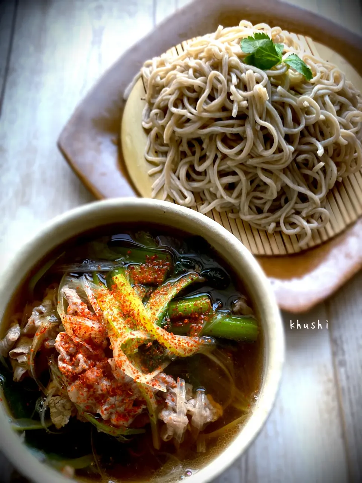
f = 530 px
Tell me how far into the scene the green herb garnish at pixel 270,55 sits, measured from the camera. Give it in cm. Maybe 40.6 cm.
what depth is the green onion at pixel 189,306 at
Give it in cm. I'd say 29.3 cm.
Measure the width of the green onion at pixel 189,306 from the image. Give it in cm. I'd say 1.0 cm.
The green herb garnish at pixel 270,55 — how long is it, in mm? 59 mm.
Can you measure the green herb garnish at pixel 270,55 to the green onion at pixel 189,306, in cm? approx 21.9 cm
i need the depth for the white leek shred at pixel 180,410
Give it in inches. Maybe 10.7 in.
